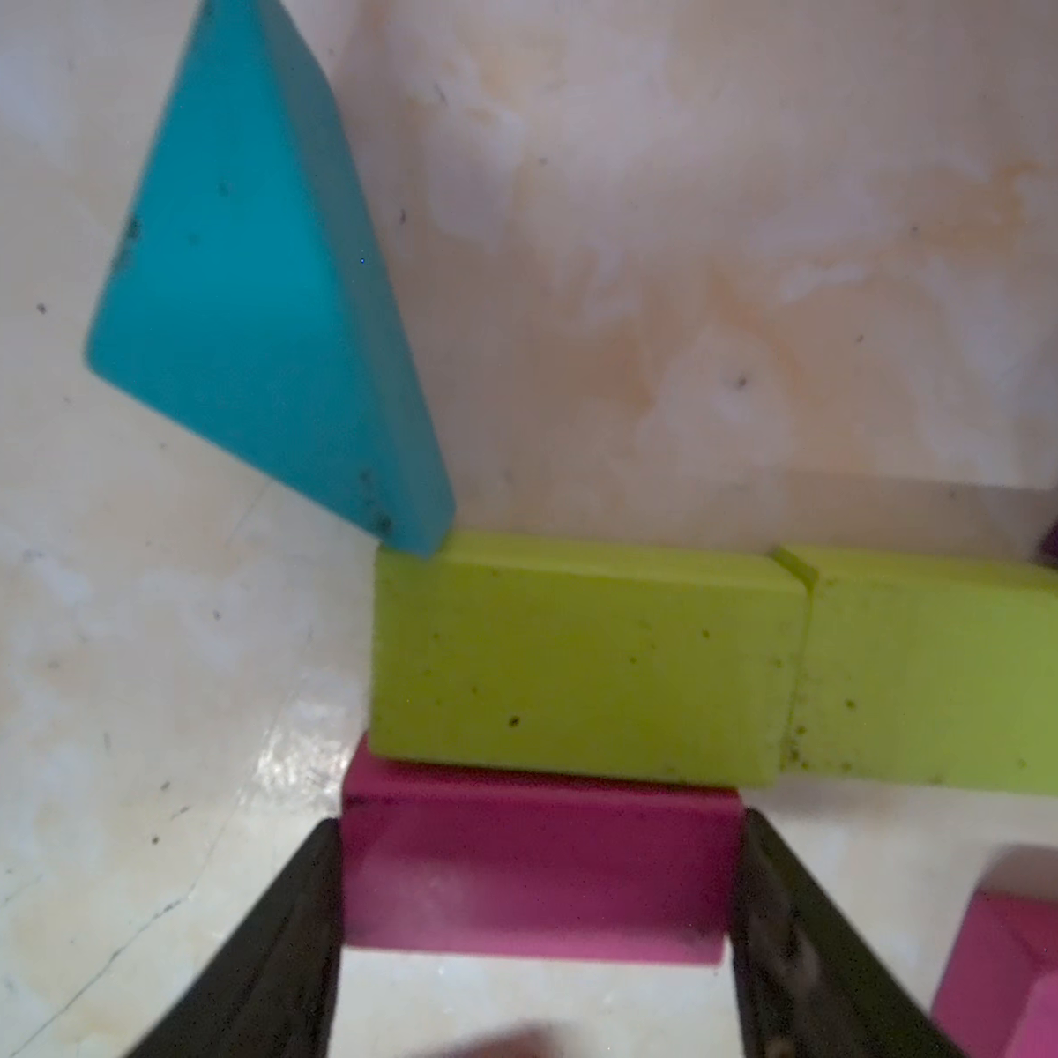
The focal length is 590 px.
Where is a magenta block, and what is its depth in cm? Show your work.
Pixel: (486, 861)
Edge pixels: (343, 842), (731, 893)
Size in the image = √((731 - 343)² + (893 - 842)²) = 391 px
Real size ≈ 5.9 cm
Distance = focal length · real size / size in the image = 590 · 5.9 / 391 = 8.9 cm
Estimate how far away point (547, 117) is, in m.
0.08
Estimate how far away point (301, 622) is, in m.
0.10
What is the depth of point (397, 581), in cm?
8.1
